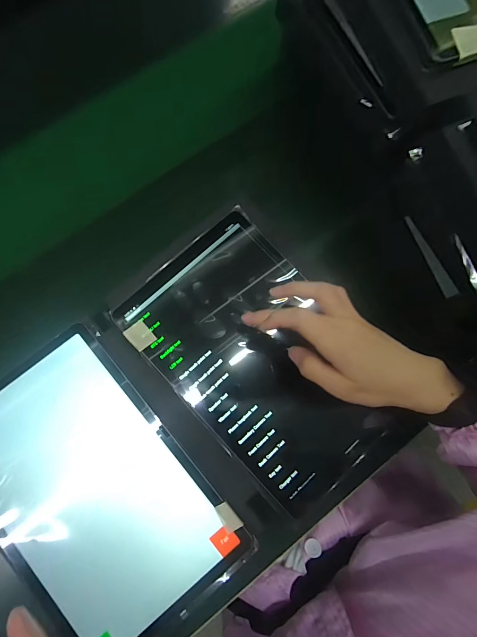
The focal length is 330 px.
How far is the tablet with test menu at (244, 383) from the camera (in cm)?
31.6
